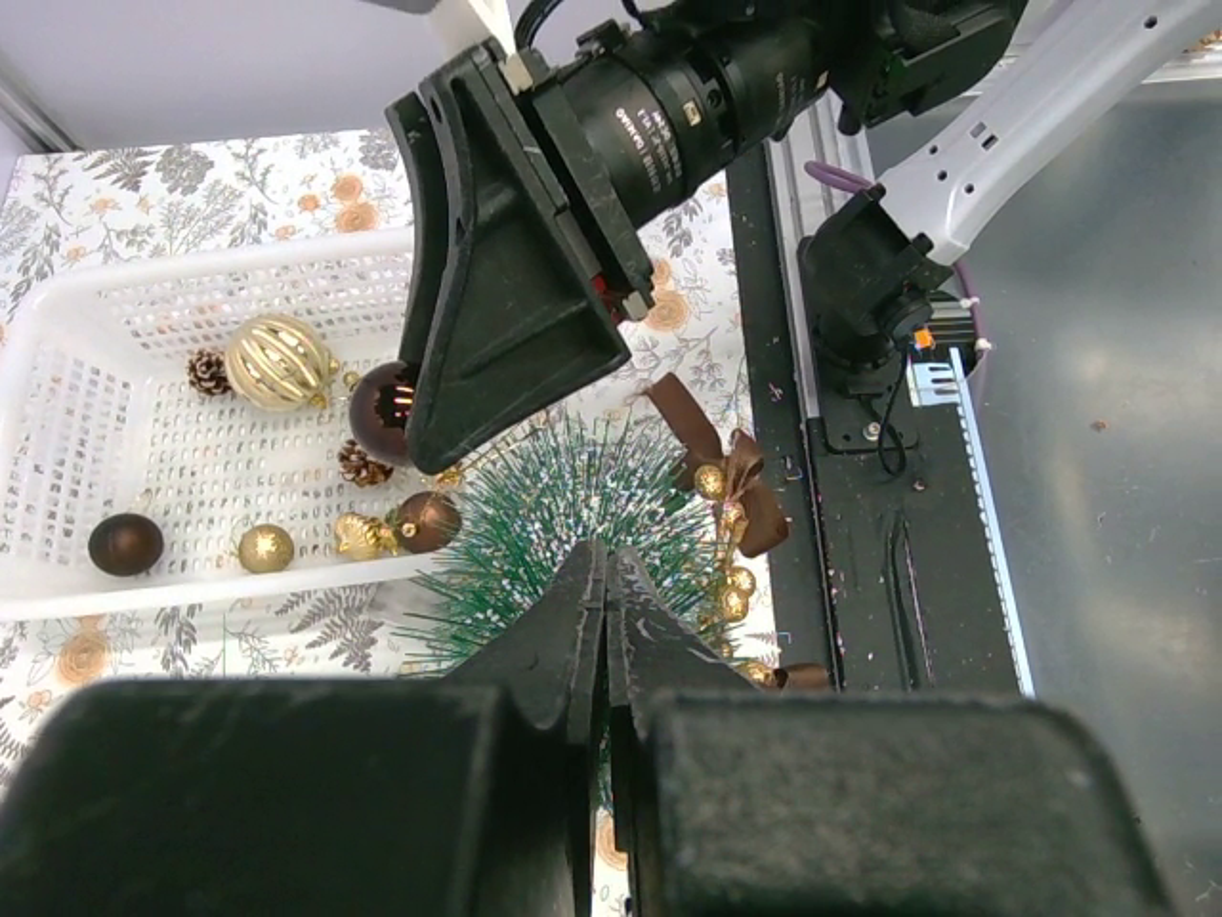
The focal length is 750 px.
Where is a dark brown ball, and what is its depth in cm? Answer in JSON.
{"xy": [125, 543], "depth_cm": 54.1}
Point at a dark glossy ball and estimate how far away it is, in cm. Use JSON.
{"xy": [384, 396], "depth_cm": 25.5}
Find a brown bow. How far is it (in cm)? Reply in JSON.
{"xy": [673, 400], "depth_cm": 39.9}
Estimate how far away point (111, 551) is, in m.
0.538
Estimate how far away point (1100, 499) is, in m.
0.555
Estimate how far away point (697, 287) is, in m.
0.644
